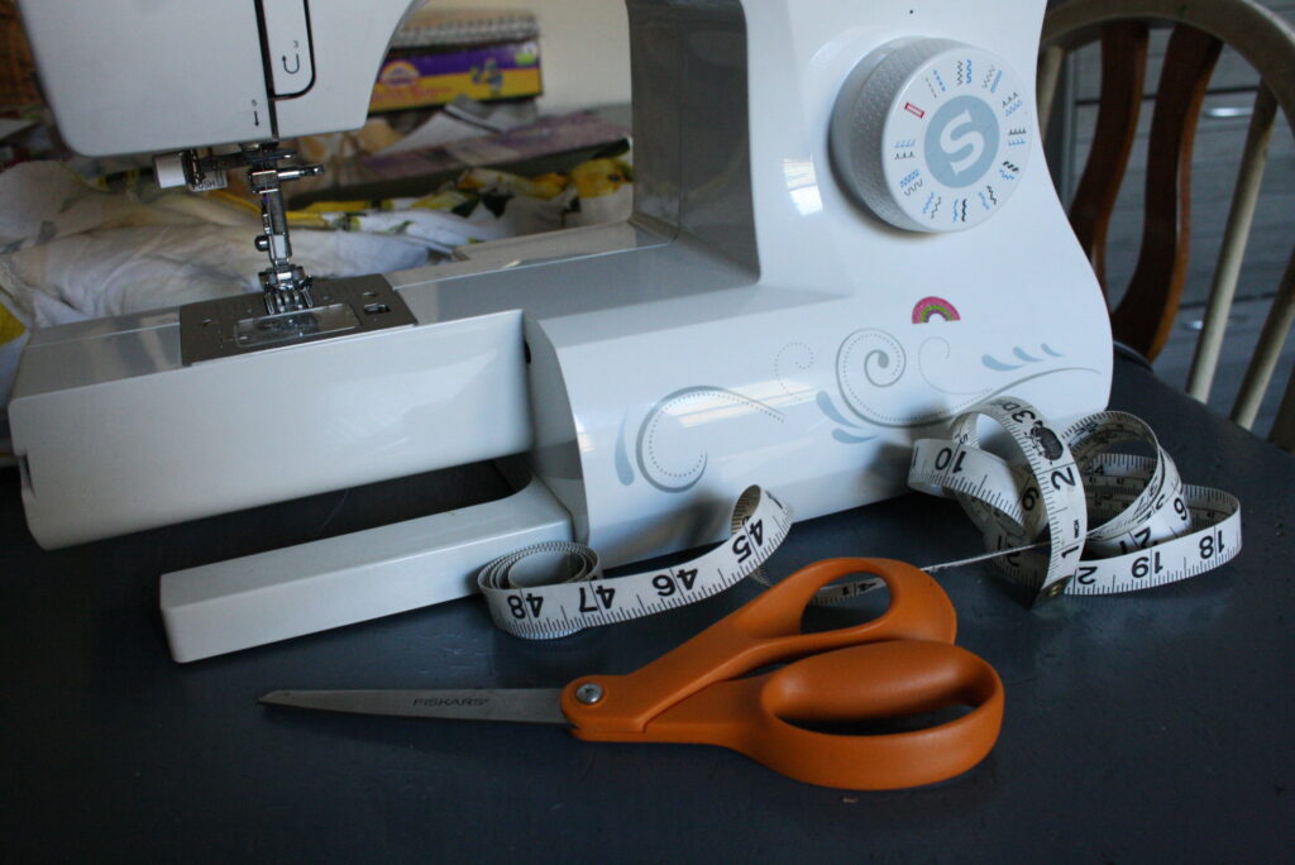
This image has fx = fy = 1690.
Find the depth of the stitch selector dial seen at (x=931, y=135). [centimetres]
53.7 centimetres
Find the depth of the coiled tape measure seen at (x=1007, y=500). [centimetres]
51.6 centimetres
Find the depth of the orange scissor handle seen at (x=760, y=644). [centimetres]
46.9 centimetres
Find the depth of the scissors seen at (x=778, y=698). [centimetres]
44.9 centimetres
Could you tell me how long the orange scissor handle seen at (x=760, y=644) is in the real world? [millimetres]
109 millimetres
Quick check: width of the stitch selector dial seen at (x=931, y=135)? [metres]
0.062 metres
